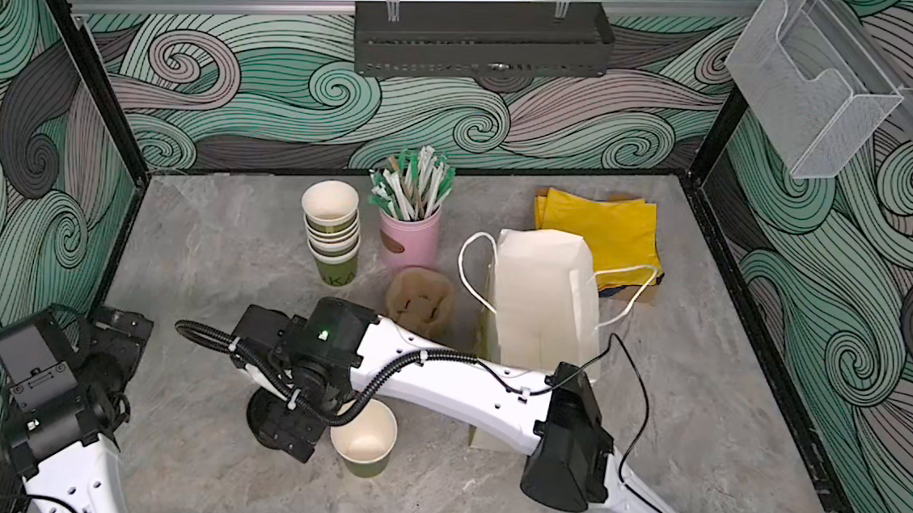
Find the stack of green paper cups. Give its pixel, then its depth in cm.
(331, 208), 96.8 cm
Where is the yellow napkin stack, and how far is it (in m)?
(623, 237), 1.066 m
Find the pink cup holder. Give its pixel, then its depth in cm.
(403, 244), 99.5 cm
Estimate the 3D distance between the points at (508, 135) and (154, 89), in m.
0.704
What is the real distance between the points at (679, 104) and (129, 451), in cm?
114.6
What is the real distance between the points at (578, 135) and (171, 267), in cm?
84.6
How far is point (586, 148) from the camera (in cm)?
124.1
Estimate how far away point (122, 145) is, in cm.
118.8
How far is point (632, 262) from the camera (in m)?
1.052
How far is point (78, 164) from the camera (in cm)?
105.4
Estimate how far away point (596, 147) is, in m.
1.239
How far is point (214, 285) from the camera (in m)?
1.054
